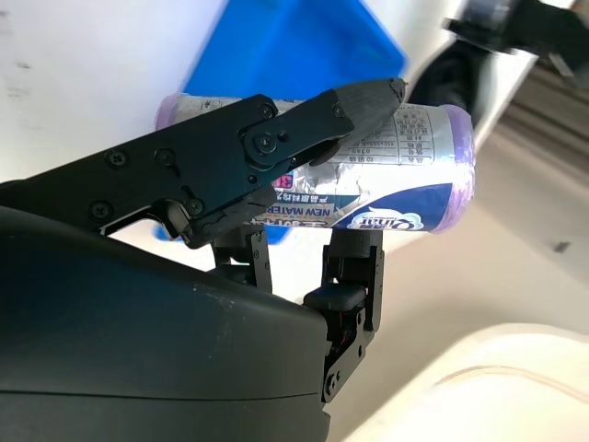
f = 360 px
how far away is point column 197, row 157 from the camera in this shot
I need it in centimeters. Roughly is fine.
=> 8 cm
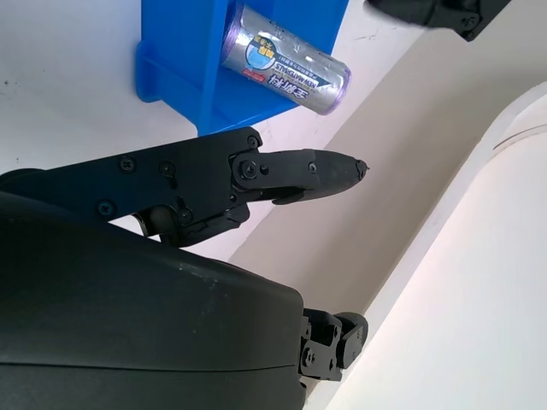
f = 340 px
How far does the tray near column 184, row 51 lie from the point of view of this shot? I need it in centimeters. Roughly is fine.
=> 21 cm
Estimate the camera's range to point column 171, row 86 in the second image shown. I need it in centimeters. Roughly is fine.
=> 23 cm
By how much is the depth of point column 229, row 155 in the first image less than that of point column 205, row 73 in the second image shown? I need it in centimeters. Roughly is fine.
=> 12 cm
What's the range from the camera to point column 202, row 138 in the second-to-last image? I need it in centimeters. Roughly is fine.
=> 8 cm
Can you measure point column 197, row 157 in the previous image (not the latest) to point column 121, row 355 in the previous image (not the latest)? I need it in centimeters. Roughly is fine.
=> 4 cm
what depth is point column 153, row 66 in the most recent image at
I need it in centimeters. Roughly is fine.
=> 24 cm
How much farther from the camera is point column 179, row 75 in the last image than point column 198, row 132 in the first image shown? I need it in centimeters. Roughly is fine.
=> 14 cm
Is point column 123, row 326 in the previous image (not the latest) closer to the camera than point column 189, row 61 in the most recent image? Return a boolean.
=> True
